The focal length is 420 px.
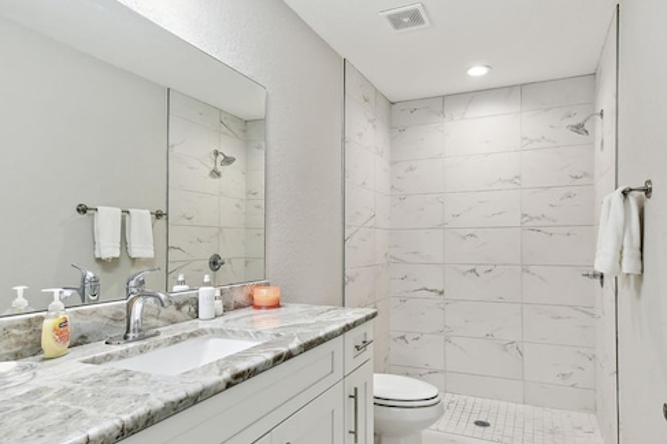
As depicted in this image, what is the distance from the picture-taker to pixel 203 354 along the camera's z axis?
1.36 metres

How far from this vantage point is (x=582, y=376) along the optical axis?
111 inches

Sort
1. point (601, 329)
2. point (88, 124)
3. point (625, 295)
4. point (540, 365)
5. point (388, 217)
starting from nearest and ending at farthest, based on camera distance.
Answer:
point (88, 124)
point (625, 295)
point (601, 329)
point (540, 365)
point (388, 217)

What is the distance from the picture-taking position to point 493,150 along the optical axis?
3194 millimetres

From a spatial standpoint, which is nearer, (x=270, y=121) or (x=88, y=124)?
(x=88, y=124)

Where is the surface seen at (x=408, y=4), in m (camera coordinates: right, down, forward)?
(0.38, -1.08, 2.15)

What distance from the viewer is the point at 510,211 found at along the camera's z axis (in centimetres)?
311

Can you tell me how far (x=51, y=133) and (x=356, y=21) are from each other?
5.51ft

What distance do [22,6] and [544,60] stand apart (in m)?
2.75

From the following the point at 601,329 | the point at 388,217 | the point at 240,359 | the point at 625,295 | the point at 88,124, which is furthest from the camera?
the point at 388,217

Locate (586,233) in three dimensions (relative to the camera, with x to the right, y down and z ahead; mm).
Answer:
(1791, 85, 2859)

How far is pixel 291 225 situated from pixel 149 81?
0.92 m

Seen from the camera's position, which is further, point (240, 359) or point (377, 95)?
point (377, 95)

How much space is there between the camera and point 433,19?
7.48 ft

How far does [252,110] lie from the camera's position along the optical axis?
1902mm

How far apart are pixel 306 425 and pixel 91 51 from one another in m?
1.27

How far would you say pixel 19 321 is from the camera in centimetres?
105

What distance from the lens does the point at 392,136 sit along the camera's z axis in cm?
358

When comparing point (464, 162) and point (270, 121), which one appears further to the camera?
point (464, 162)

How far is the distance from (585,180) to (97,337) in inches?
120

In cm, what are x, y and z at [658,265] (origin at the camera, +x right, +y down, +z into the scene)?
(109, 15, 134)

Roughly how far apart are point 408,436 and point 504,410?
124cm

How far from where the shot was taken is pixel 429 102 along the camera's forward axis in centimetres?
346
